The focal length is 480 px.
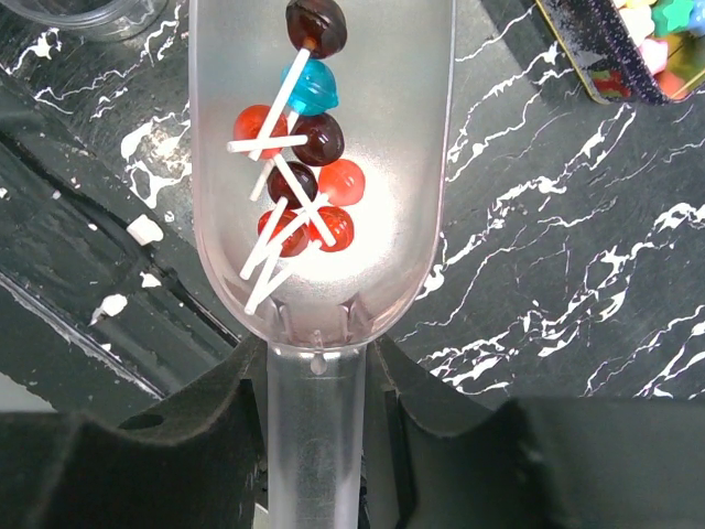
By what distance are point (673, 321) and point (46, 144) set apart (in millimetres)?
462

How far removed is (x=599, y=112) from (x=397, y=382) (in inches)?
11.64

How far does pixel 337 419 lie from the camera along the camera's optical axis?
4.56 inches

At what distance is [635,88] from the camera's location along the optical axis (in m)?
0.269

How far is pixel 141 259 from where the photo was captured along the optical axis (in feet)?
0.969

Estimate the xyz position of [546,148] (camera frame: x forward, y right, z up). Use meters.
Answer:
(0.318, 0.126, 0.075)

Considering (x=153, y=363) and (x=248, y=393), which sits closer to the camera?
(x=248, y=393)

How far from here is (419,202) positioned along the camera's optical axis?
121mm

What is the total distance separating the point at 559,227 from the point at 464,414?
0.296 metres

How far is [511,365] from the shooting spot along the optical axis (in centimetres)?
37.3

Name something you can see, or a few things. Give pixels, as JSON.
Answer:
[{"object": "clear scoop", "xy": [320, 165]}, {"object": "jar", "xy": [82, 11]}]

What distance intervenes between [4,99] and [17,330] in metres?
0.139

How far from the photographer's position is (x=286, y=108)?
0.115 metres

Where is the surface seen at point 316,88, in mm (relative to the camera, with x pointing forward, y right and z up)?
(114, -9, 42)

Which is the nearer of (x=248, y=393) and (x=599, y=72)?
(x=248, y=393)

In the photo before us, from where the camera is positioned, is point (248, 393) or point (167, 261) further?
point (167, 261)

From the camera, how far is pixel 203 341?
1.055ft

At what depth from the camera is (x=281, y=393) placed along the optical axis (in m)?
0.113
